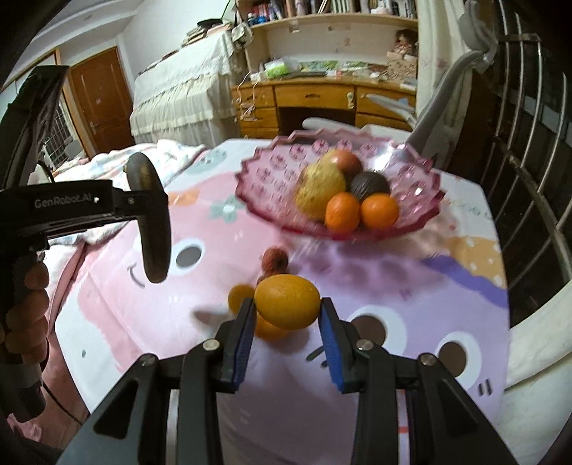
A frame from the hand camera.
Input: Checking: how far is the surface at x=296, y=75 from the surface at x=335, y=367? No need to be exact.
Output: 1.52 metres
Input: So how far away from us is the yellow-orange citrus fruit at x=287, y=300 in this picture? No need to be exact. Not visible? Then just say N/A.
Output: 0.11 metres
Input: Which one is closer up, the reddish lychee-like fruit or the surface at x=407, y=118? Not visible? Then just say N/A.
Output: the reddish lychee-like fruit
